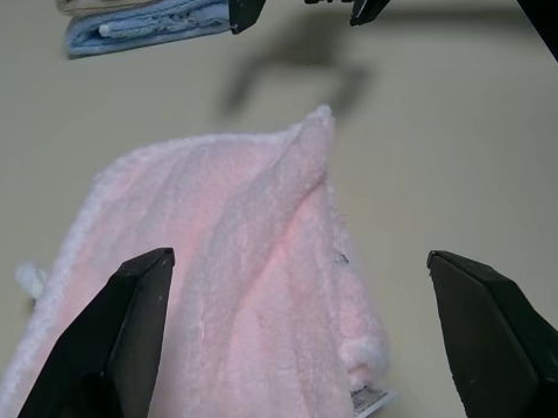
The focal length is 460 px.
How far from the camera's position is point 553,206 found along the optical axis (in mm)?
236

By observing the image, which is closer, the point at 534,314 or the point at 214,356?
the point at 534,314

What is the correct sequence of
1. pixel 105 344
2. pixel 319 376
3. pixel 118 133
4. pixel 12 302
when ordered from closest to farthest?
1. pixel 105 344
2. pixel 319 376
3. pixel 12 302
4. pixel 118 133

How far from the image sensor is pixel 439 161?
0.27 metres

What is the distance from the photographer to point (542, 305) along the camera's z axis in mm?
196

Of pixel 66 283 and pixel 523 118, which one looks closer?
pixel 66 283

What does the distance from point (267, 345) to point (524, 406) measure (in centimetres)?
10.0

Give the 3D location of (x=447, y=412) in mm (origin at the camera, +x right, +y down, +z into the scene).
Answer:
(61, 74, 167)

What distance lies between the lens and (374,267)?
220 millimetres

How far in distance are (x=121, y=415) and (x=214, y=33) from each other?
43.2 cm

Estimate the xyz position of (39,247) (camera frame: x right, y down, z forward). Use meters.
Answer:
(-0.137, 0.022, 0.253)

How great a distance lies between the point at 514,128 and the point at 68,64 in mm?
395

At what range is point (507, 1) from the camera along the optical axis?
0.42m

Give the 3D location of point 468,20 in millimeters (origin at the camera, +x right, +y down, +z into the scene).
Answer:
(164, -164, 407)

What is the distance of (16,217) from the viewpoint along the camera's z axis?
276mm

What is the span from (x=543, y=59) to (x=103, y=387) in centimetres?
37.5

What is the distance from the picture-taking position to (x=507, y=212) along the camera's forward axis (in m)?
0.24

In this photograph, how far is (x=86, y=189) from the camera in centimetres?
28.9

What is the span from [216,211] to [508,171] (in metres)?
0.16

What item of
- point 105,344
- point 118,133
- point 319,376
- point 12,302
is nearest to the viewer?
point 105,344

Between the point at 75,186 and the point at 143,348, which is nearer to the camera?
the point at 143,348

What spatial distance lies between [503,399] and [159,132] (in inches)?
11.46

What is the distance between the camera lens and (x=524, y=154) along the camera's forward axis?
267 millimetres
